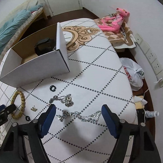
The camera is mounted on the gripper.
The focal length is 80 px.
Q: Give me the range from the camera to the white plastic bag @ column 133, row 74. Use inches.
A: 16.3 inches.
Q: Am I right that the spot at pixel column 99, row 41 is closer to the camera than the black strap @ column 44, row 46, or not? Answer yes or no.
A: No.
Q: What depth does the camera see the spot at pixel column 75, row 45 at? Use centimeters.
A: 19.7 centimeters.
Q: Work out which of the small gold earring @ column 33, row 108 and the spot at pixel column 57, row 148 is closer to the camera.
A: The spot at pixel column 57, row 148.
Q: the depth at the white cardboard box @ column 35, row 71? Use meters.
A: 0.132 meters.
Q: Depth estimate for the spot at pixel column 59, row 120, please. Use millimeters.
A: 128 millimeters.
